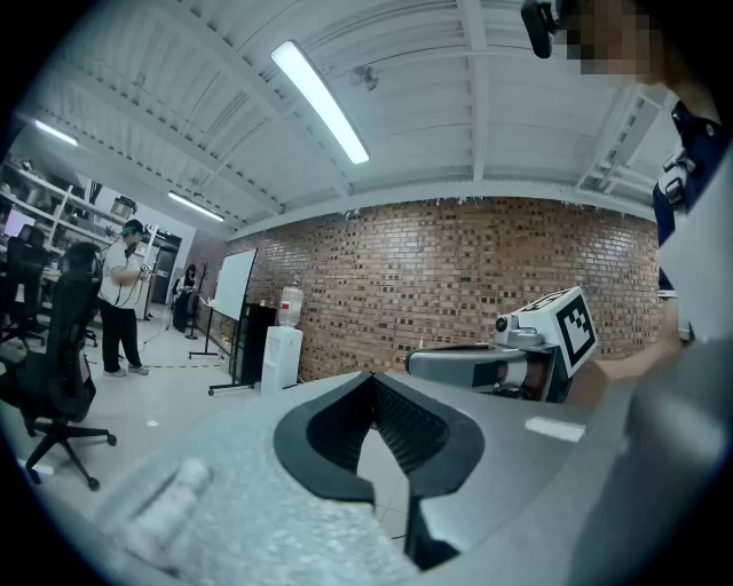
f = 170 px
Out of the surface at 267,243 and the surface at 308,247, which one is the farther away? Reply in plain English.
The surface at 267,243 is farther.

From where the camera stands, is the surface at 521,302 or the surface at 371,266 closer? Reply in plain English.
It looks like the surface at 521,302 is nearer.

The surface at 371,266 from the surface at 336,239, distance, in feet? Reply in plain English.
Straight line: 2.1 feet.

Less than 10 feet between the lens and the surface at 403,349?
yes

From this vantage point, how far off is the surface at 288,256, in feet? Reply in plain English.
Maybe 8.0 feet.

